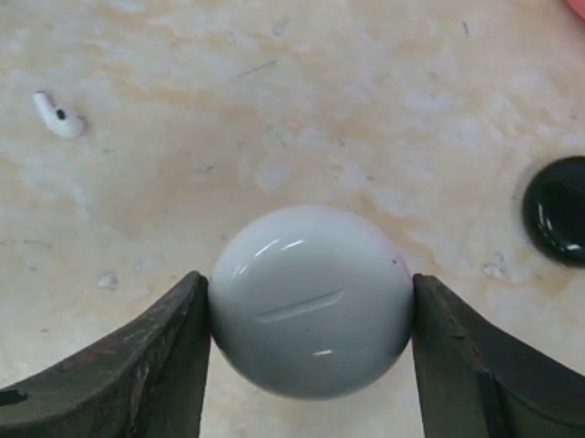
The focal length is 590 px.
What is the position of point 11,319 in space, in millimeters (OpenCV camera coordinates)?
(-124, 44, 268)

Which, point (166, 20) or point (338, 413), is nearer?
point (338, 413)

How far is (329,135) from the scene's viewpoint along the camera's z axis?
10.76 inches

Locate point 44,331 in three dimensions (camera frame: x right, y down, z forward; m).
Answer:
(-0.108, 0.049, 0.265)

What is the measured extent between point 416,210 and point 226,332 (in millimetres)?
150

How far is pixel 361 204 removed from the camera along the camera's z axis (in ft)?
0.867

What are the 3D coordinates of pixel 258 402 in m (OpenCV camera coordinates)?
(-0.014, 0.077, 0.249)

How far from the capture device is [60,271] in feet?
0.888

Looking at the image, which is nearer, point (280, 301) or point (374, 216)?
point (280, 301)

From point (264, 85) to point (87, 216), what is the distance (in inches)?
4.01

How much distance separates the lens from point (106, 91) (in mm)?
289

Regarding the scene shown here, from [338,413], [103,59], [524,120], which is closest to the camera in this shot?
[338,413]

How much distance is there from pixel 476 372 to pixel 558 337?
18.1cm

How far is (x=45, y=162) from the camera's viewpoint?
0.284 metres

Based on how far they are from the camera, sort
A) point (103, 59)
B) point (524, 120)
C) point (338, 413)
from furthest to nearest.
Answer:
point (103, 59)
point (524, 120)
point (338, 413)

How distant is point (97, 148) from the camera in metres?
0.283

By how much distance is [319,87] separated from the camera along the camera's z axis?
0.917 ft

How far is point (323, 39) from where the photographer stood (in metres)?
0.285

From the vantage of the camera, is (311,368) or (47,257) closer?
(311,368)

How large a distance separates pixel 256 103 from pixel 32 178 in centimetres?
11.1

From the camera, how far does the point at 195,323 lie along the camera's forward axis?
0.416ft

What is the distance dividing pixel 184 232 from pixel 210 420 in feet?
0.269

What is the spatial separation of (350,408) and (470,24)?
0.189 m
